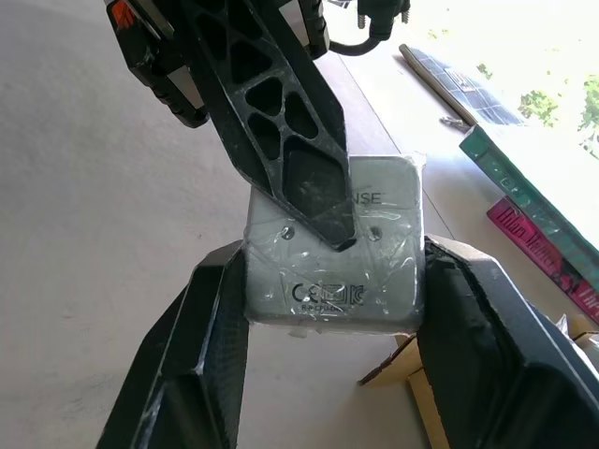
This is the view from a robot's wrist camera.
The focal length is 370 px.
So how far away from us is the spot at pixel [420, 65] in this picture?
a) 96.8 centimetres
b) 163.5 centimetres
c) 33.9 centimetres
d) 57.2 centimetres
d
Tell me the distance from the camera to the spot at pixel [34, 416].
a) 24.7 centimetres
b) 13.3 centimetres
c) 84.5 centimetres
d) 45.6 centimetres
b
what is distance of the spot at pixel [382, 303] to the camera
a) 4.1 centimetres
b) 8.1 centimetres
b
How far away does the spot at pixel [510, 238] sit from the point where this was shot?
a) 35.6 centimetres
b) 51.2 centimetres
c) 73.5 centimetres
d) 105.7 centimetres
a
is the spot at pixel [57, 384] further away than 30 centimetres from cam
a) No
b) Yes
a
